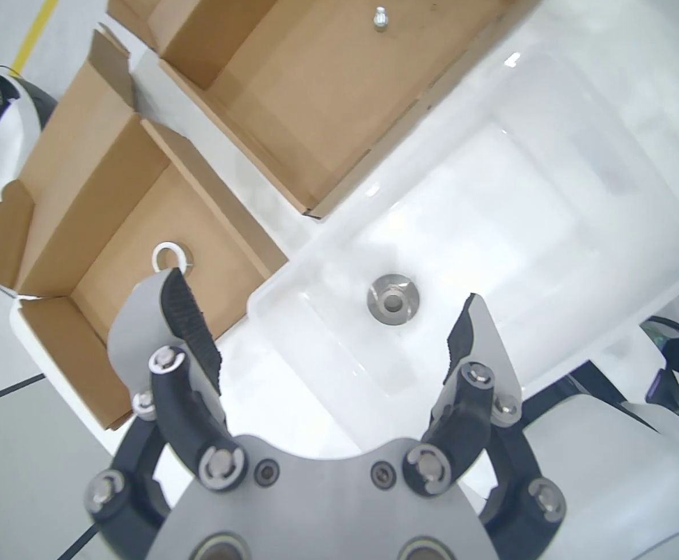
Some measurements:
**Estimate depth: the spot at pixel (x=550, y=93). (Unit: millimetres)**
Estimated at 196mm.

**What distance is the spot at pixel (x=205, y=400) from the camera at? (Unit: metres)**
It's 0.077m away.

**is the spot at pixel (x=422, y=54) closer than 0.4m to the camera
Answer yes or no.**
Yes.

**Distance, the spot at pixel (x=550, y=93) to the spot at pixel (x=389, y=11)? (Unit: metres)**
0.181m or so.

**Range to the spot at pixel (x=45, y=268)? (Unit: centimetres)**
I'd say 32.2cm.

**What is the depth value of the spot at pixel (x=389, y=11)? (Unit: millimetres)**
262mm, roughly.

